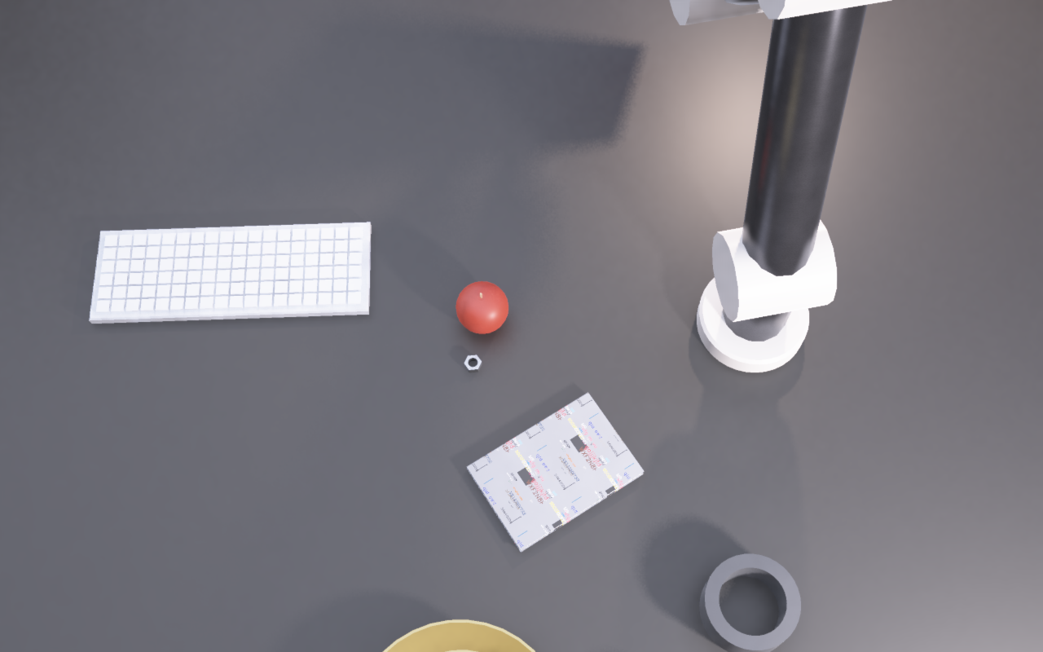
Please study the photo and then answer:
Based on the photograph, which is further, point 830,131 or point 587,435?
point 587,435

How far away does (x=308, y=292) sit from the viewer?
1.521 m

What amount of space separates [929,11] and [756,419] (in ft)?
2.269

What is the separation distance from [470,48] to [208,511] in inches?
29.28

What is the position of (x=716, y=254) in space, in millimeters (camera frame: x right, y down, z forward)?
(229, -84, 1385)

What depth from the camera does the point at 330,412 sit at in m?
1.469

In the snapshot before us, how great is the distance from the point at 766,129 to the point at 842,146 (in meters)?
0.494

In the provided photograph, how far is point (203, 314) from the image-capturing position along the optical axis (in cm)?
151.0

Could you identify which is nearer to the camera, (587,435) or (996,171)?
(587,435)

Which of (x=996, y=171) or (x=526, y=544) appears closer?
(x=526, y=544)

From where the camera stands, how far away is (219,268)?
1.534 m

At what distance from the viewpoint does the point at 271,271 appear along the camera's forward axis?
1.530 metres

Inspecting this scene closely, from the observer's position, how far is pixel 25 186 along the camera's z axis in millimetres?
1606

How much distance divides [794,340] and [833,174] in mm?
275

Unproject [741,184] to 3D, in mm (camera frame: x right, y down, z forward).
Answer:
(297, -191, 1595)

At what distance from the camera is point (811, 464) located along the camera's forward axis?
1.435 meters

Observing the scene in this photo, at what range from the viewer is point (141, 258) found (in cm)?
154.3
